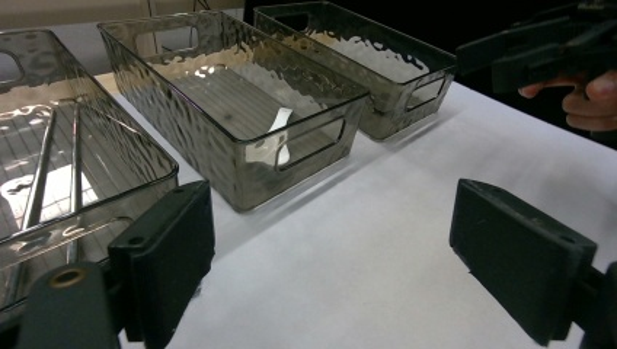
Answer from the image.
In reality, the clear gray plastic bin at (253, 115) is 267mm wide.
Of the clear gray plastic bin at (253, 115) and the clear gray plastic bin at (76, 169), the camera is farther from the clear gray plastic bin at (253, 115).
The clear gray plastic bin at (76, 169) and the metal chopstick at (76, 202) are 42mm apart.
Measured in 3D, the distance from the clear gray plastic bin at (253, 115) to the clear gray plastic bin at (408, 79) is 250mm.
